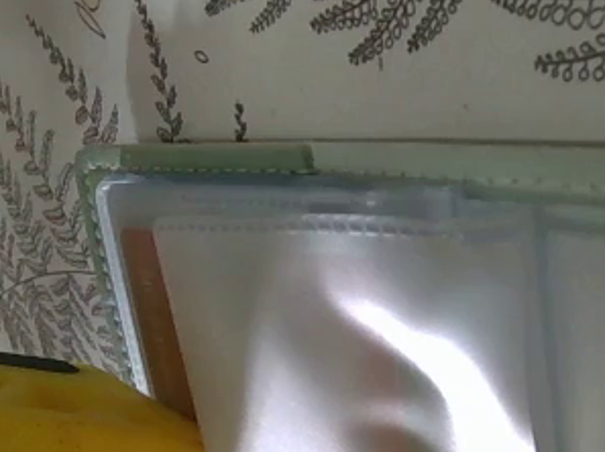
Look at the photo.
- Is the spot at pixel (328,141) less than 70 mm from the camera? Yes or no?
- no
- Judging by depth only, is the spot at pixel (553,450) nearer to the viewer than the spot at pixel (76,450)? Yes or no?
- yes
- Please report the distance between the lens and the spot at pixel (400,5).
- about 86 mm
